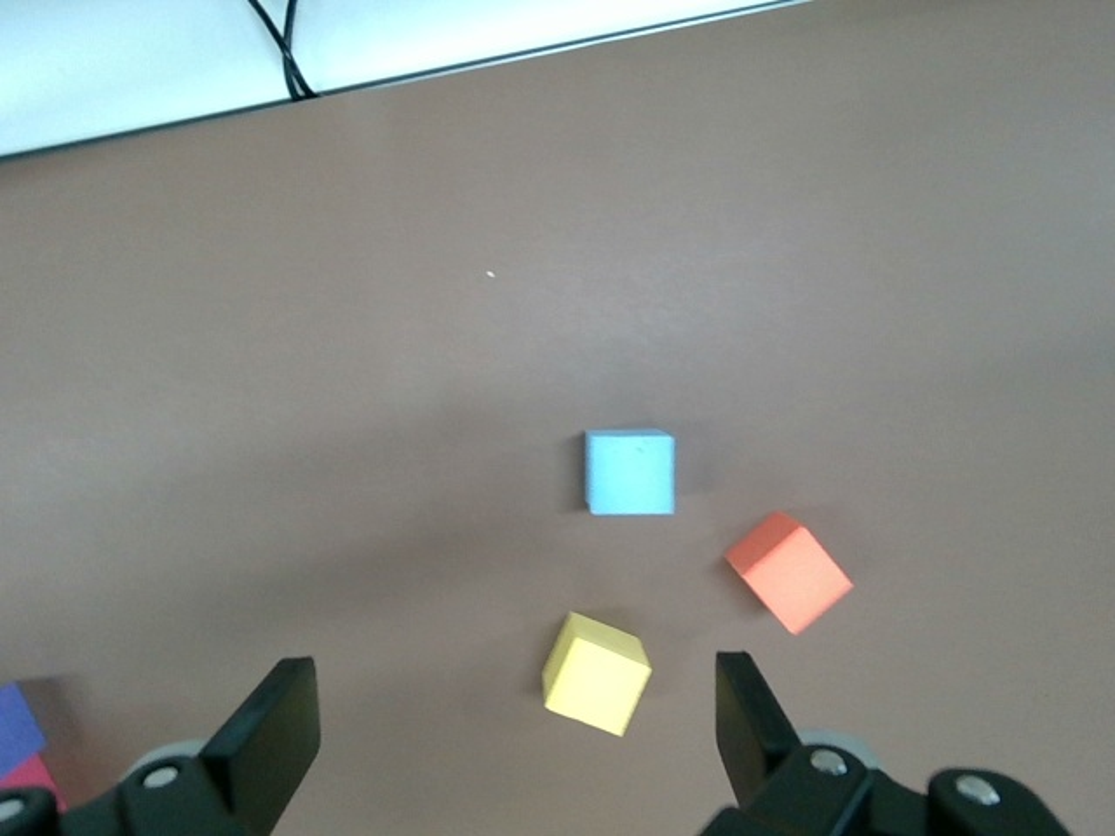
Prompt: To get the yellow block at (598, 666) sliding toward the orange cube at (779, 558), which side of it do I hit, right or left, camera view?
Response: left

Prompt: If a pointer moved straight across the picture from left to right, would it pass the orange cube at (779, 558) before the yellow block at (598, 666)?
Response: no

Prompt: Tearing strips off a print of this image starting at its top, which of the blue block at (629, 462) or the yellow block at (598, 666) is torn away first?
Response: the blue block

